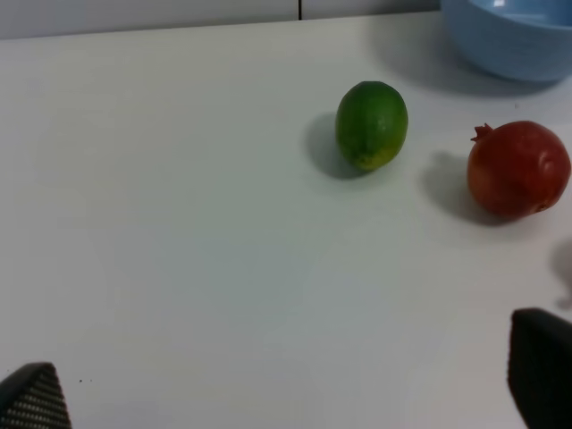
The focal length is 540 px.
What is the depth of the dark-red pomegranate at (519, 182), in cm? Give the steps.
Actual size ≈ 7.3 cm
Endpoints: (514, 121), (523, 217)
Size in the image = √((523 − 514)² + (217 − 121)²) = 96 px
Depth = focal length × actual size / size in the image = 540 × 7.3 / 96 = 41.1 cm
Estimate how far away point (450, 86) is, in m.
0.56
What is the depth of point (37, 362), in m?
0.37
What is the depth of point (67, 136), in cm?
52.4
